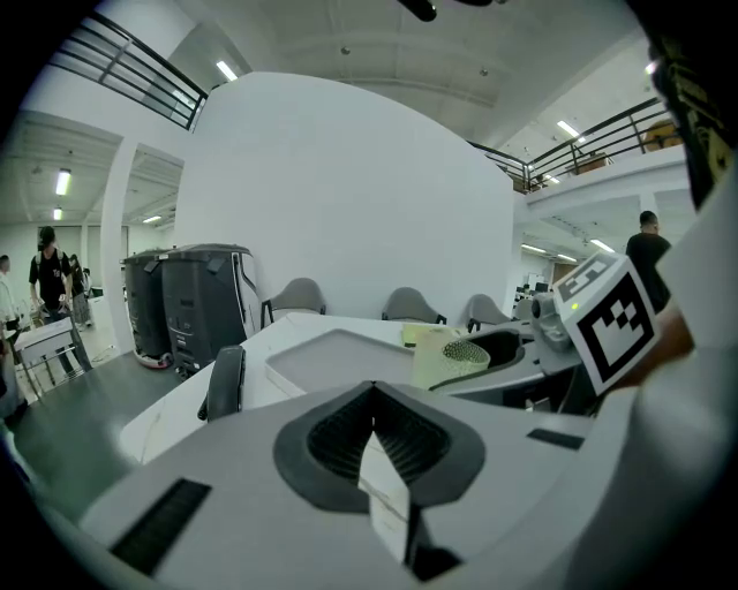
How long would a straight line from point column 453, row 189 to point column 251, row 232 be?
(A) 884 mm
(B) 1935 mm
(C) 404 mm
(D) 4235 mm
B

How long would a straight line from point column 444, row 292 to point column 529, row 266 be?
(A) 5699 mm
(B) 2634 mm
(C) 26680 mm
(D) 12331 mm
A

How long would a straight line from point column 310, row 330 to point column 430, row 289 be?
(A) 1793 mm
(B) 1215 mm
B

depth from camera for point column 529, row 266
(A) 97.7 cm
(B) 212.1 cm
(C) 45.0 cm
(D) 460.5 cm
D

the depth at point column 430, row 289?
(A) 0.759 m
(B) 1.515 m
B

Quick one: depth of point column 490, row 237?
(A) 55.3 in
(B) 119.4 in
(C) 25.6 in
A

